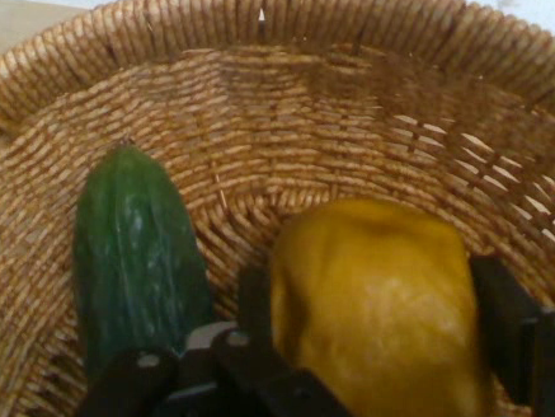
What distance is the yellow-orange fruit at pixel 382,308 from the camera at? Looks like 17.9 centimetres.
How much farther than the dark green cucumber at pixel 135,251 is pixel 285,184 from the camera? Depth difference is 3.2 centimetres.
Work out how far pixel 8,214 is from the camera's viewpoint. About 22.1 centimetres from the camera.
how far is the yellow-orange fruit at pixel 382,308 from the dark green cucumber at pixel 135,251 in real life I get 6.9 centimetres.
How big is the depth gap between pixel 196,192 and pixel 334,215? I'd say 3.8 centimetres.
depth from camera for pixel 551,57 Pixel 551,57 sits about 17.6 centimetres away.
